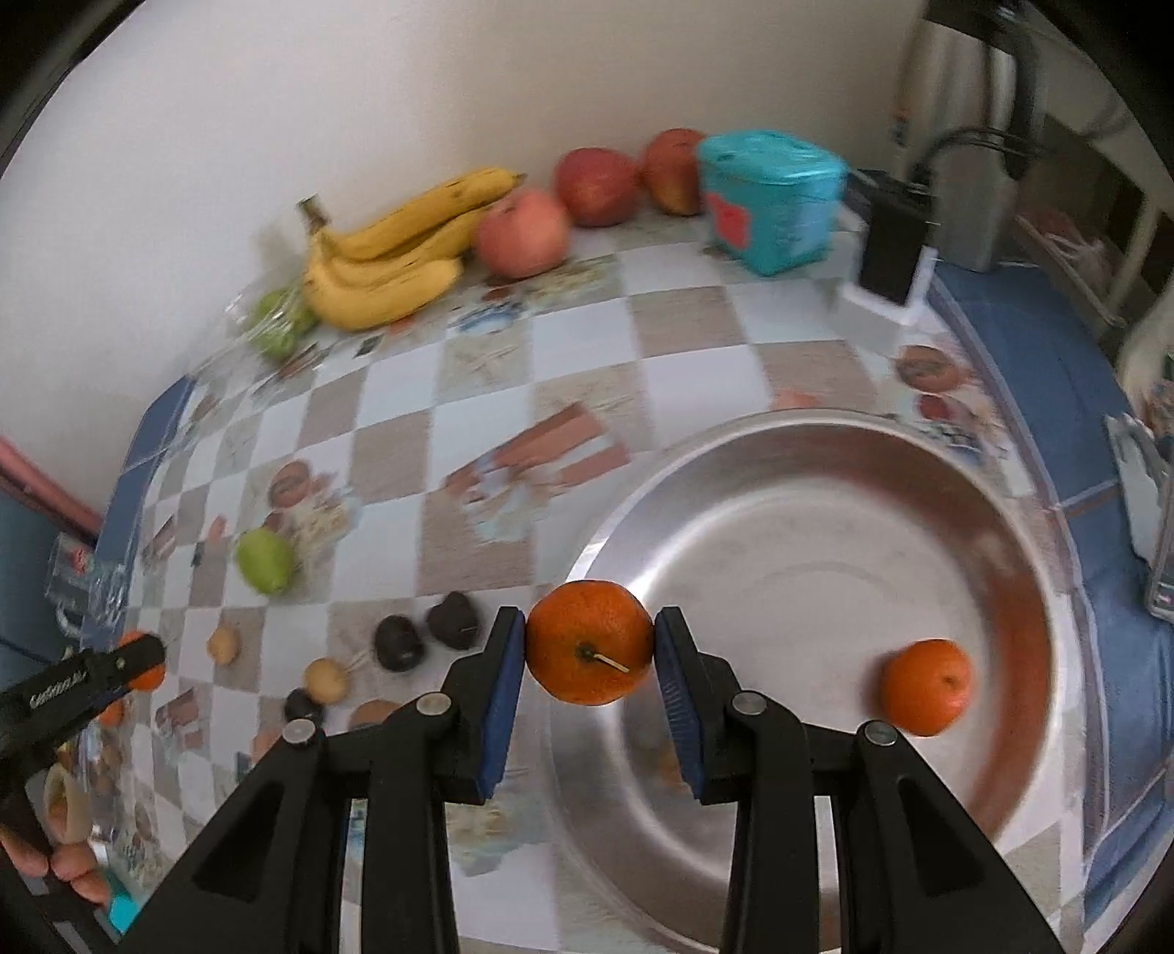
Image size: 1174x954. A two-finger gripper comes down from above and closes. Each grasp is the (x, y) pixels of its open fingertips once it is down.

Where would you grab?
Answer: [[401, 699], [413, 594]]

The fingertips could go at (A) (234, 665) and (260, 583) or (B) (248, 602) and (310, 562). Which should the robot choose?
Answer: B

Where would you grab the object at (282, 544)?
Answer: [[262, 610], [292, 525]]

